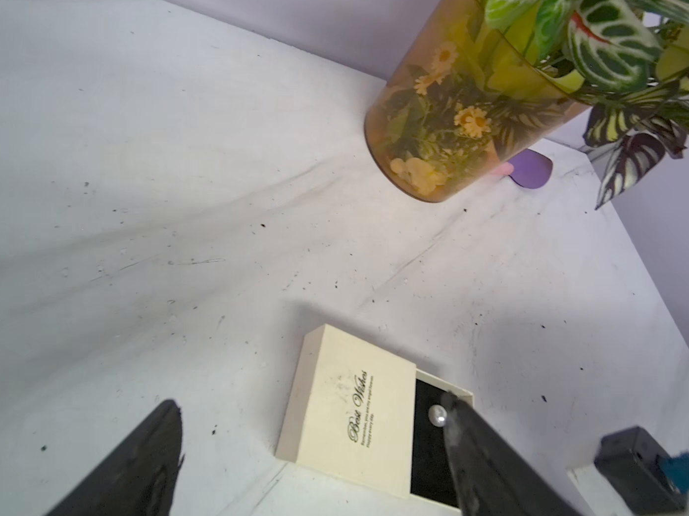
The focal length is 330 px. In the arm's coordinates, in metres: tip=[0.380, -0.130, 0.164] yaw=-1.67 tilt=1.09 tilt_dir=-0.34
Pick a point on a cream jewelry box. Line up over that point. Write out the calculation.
Cream jewelry box: at (360, 431)
Where the gripper would land: (219, 439)
Error right in the image ≈ 0.081 m
Error up in the image ≈ 0.004 m
Image right, in the arm's axes = (cos(yaw), sin(yaw)) = (cos(-1.67), sin(-1.67)) = (-0.099, -0.995)
Image up, in the arm's axes = (-sin(yaw), cos(yaw)) = (0.995, -0.099)
Move = error right · image right + error up · image up = 0.081 · (-0.099, -0.995) + 0.004 · (0.995, -0.099) = (-0.004, -0.081) m
Goal = tip + move = (0.380, -0.130) + (-0.004, -0.081) = (0.376, -0.211) m
Length of the move = √((-0.004)² + (-0.081)²) = 0.081 m
Lined up already (within 0.02 m)? 0.081 ≥ 0.02, so no
